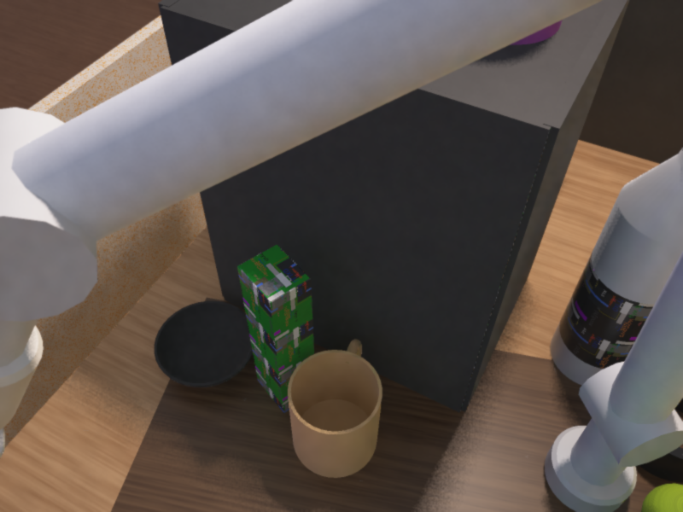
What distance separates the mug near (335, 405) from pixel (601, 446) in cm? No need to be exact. 26
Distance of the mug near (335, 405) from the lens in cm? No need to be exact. 67
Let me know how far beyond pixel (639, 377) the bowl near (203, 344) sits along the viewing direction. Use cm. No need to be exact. 26
